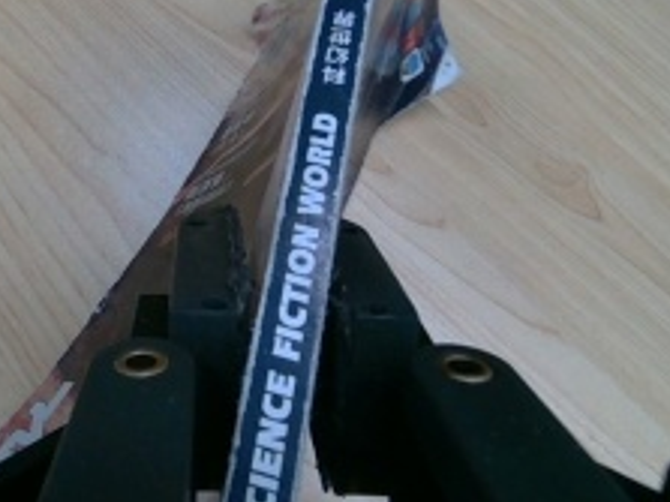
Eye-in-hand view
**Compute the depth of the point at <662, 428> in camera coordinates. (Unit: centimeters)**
29.3

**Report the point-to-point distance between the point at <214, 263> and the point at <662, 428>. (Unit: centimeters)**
25.8

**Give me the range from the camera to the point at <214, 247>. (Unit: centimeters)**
9.6

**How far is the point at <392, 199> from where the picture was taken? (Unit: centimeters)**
30.0

